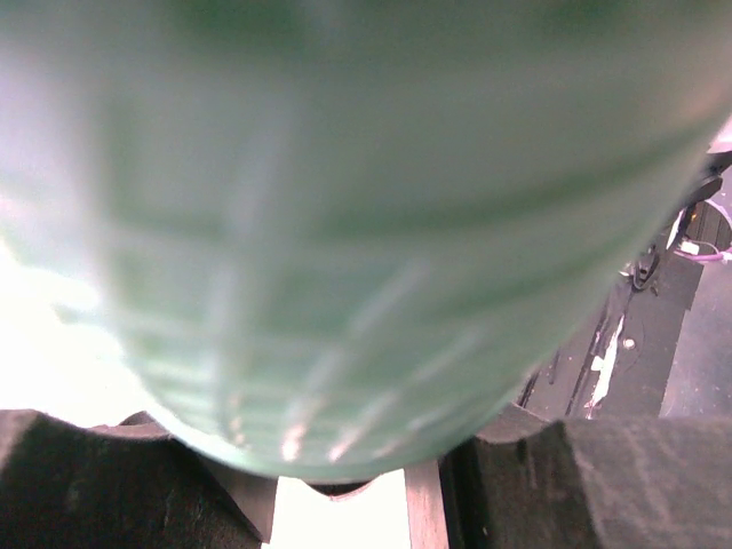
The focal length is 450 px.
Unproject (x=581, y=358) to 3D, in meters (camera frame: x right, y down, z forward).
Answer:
(0.234, 0.086, 0.490)

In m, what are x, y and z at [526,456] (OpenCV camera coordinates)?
(0.012, 0.013, 0.033)

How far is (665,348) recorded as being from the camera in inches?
19.14

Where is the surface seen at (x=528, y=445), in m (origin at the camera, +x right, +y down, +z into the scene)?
(0.012, 0.012, 0.034)

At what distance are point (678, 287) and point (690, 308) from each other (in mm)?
27

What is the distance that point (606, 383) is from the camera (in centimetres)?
47.3

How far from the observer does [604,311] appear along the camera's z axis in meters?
0.512

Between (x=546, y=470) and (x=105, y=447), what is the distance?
0.104 feet

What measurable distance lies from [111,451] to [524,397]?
0.493 metres

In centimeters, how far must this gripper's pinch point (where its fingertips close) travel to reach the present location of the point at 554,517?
12.1

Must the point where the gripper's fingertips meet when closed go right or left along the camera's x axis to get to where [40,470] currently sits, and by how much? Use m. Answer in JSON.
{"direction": "left", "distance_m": 0.017}

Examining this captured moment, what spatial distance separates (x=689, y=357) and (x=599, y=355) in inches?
3.69

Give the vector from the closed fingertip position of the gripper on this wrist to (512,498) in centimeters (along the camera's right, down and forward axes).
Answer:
(1.6, -0.4, -11.9)

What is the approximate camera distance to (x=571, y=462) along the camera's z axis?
32 mm

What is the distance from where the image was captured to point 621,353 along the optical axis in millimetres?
487

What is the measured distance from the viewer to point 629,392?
1.533ft

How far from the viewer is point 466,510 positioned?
2.9 centimetres

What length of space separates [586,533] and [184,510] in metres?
0.026

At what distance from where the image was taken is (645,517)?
2.9 centimetres

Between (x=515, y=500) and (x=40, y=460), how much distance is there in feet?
0.110

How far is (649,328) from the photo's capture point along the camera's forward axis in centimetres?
49.6
